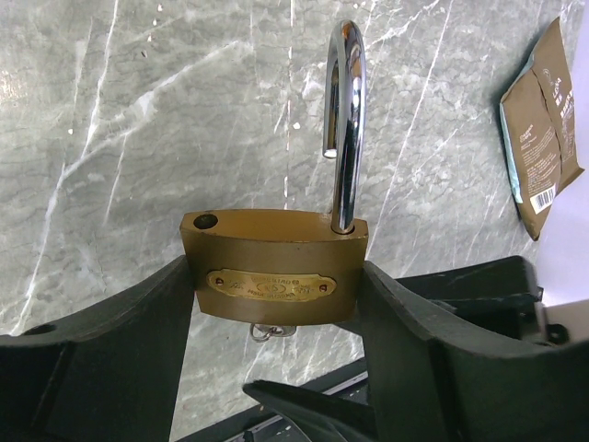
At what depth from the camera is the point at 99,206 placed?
226 mm

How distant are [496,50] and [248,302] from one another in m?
0.496

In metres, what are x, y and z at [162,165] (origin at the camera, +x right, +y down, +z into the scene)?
(-0.089, -0.039, 0.244)

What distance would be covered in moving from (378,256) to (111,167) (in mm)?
281

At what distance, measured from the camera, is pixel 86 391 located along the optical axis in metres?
0.067

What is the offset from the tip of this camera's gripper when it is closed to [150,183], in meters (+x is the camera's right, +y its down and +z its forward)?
(-0.090, -0.044, 0.092)

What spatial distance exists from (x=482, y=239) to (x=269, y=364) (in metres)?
0.384

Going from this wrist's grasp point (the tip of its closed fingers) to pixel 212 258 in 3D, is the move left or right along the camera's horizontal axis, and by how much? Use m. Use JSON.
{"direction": "left", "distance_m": 0.024}

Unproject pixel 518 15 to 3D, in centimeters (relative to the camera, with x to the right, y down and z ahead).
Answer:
(30.2, -27.9, 47.7)

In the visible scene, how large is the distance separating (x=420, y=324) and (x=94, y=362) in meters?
0.069

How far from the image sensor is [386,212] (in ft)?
1.290

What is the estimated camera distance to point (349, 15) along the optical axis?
1.022ft

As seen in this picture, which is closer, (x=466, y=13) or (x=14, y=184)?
(x=14, y=184)

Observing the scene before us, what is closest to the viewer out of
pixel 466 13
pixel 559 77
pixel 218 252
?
pixel 218 252

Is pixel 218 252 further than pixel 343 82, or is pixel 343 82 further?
pixel 218 252

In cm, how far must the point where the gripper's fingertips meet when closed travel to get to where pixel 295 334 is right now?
21.9

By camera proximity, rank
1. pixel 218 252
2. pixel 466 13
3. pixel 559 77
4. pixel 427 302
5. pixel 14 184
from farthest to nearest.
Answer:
pixel 559 77 → pixel 466 13 → pixel 14 184 → pixel 218 252 → pixel 427 302

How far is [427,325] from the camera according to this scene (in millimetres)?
80

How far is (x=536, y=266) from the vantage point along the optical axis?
70.7 centimetres

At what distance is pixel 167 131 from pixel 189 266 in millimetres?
139

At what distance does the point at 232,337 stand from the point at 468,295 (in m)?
0.203

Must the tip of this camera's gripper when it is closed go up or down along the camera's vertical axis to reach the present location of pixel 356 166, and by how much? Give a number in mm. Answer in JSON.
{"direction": "up", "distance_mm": 35}

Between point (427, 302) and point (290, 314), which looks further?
point (290, 314)

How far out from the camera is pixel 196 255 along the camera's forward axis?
13.3 cm

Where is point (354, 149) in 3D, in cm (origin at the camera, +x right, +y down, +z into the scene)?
(1.8, -2.2, 10.5)

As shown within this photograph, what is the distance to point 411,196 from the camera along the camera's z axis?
415mm

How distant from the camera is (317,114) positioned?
31.3 cm
